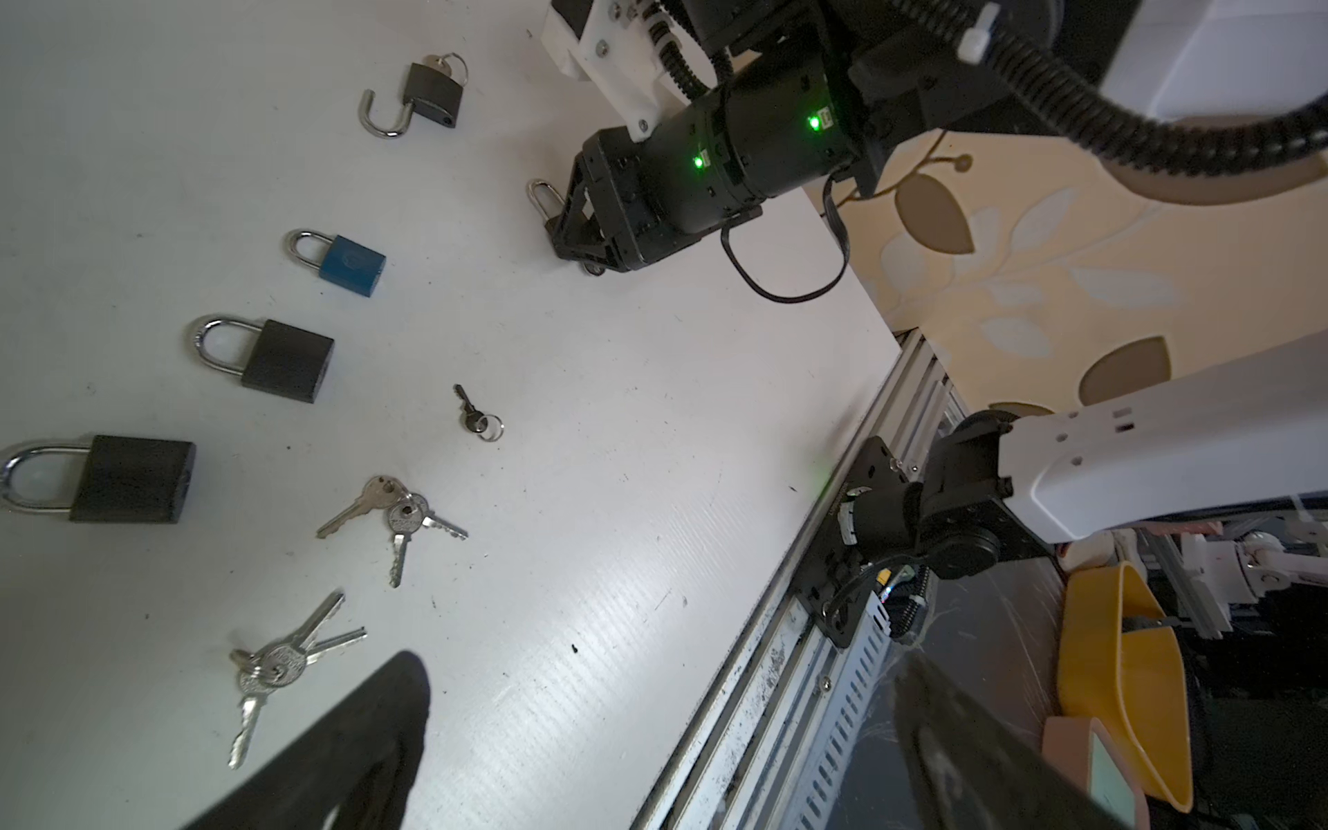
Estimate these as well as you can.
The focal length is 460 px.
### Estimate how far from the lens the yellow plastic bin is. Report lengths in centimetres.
61.4 cm.

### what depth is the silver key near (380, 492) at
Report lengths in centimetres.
23.6 cm.

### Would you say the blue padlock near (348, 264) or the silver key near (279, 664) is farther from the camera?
The blue padlock.

